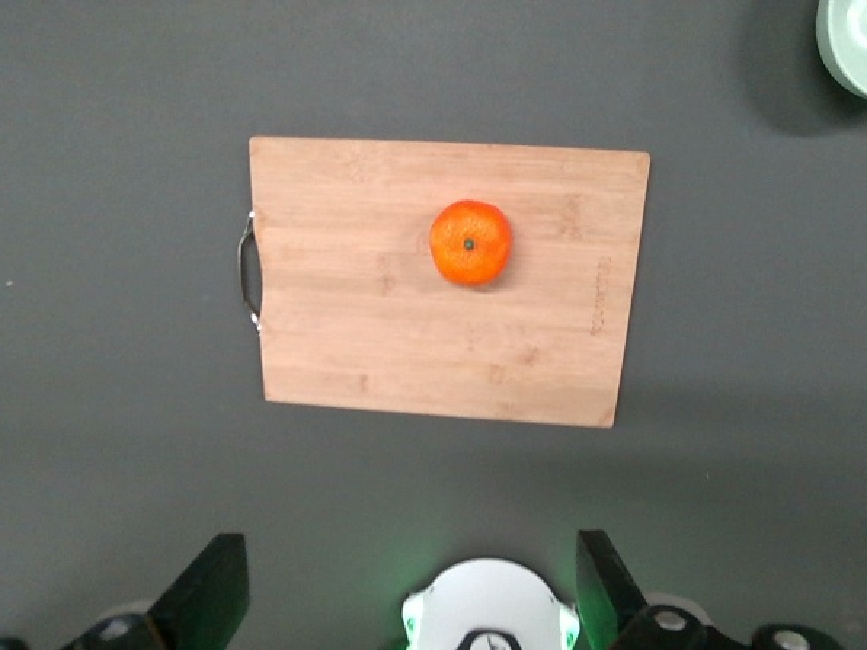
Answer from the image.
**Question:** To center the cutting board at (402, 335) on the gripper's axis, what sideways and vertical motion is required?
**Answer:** Move 3.3 cm left and 5.0 cm up.

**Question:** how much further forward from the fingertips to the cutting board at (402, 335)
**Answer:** Approx. 34.9 cm.

